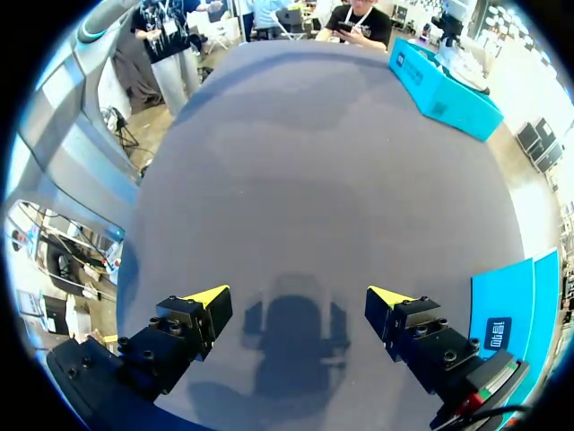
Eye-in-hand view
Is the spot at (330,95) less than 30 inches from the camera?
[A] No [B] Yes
B

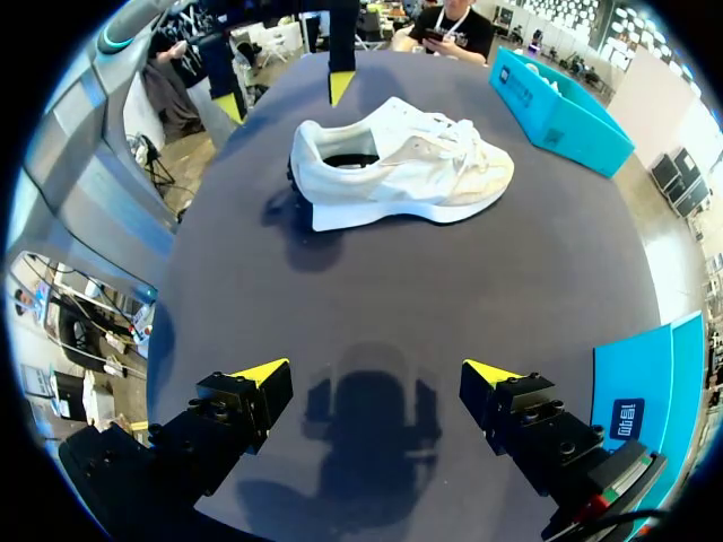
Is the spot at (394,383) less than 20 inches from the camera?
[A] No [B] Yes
B

